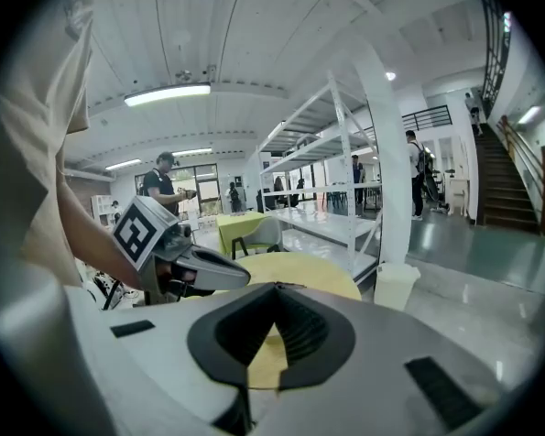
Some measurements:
Camera-to-point at [380, 110] range? Tell me briefly. -> Roughly 32.8 inches.
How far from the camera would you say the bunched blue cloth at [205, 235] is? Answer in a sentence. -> There isn't a bunched blue cloth in this view.
